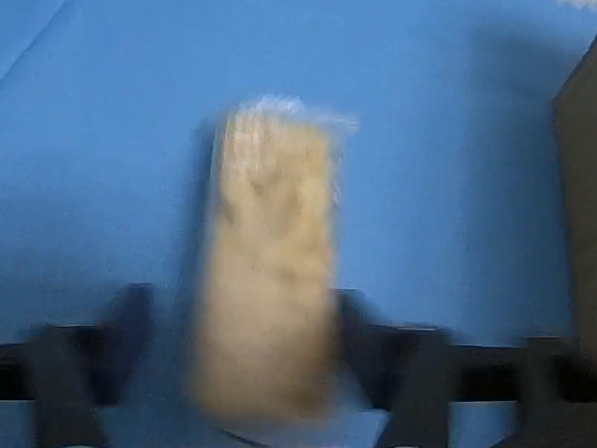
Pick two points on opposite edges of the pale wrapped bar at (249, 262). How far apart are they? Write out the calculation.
Physical span ≈ 3.5 cm
Opposite edges: (200, 262), (334, 264)
Apparent span = sqrt((334 - 200)^2 + (264 - 262)^2) = 134 px
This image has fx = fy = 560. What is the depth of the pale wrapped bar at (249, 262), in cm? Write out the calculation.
Depth = focal length * physical span / apparent span = 560 * 3.5 / 134 = 14.6 cm
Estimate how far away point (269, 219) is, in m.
0.15
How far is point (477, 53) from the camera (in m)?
0.26
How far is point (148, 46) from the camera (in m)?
0.24
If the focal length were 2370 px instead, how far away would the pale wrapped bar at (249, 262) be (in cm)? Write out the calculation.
Depth = focal length * physical span / apparent span = 2370 * 3.5 / 134 = 61.9 cm
